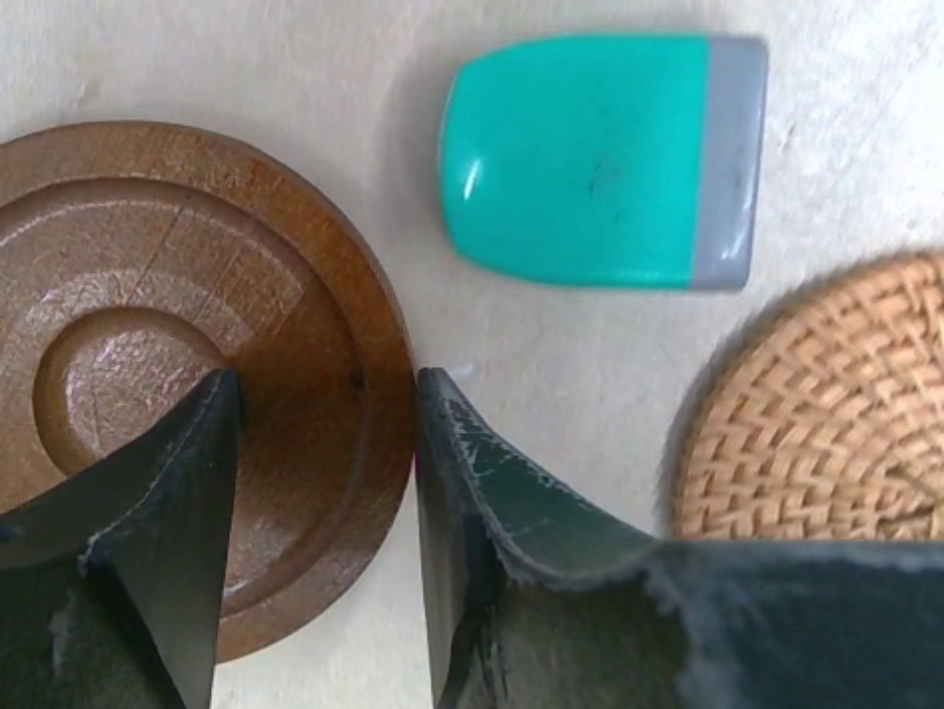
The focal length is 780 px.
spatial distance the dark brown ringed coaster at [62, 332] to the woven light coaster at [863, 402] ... 16cm.
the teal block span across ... 5cm.
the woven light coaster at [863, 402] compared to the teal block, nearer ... The teal block.
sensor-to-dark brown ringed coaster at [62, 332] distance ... 14cm.
